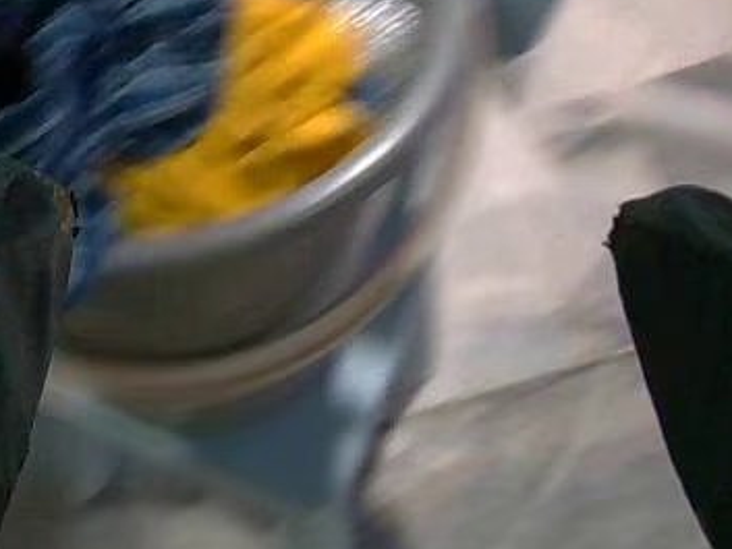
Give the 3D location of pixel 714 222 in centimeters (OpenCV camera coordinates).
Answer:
(3.5, -0.5, 8.9)

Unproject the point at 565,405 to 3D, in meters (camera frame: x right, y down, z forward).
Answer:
(0.205, 0.134, 0.923)

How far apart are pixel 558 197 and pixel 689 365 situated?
3.269 feet

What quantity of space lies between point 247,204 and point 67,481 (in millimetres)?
565

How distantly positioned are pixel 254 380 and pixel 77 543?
499 millimetres

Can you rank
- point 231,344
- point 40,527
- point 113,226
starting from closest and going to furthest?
point 113,226 < point 231,344 < point 40,527

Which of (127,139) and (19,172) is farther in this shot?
(127,139)

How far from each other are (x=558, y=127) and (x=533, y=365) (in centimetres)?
34.8

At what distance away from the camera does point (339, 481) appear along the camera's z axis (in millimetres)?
597

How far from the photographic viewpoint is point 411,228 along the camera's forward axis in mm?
451

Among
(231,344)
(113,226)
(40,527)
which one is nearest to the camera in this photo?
(113,226)

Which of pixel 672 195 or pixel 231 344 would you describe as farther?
pixel 231 344

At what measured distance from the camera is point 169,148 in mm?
346

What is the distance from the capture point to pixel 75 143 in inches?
12.30

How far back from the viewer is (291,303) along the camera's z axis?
0.402 meters

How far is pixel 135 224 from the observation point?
0.338 meters

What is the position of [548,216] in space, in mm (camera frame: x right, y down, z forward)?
(218, -72, 1047)

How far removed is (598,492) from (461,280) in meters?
0.262

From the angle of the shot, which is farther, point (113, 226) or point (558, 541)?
point (558, 541)

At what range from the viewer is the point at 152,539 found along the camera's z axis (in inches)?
32.81

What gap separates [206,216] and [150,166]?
32mm

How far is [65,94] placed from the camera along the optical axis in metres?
0.294

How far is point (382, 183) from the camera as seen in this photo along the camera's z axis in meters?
0.357
